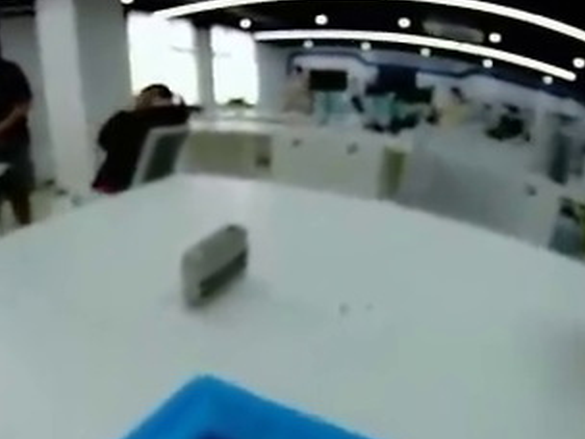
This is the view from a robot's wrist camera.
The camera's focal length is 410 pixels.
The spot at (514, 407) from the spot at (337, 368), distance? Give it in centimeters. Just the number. 19.4
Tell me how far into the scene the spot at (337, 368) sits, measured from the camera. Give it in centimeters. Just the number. 37.6
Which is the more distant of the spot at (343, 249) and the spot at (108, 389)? spot at (343, 249)
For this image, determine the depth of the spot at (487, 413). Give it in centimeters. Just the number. 32.8
